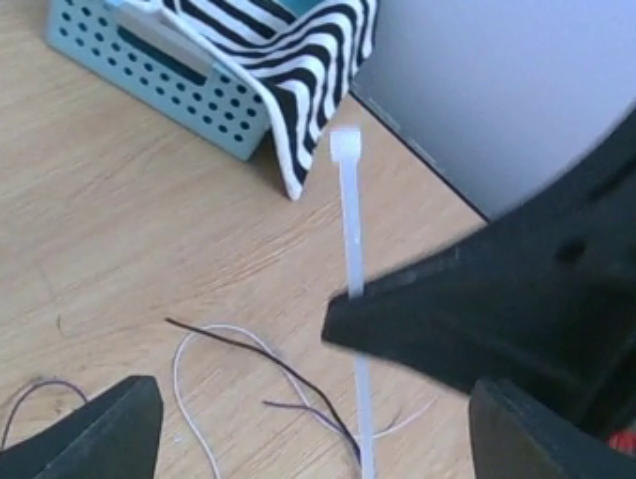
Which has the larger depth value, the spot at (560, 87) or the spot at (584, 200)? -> the spot at (560, 87)
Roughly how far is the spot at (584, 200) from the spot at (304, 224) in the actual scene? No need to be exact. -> roughly 431 millimeters
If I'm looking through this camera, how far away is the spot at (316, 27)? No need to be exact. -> roughly 658 millimeters
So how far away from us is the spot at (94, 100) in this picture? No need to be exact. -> roughly 599 millimeters
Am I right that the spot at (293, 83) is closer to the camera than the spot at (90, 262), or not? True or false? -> false
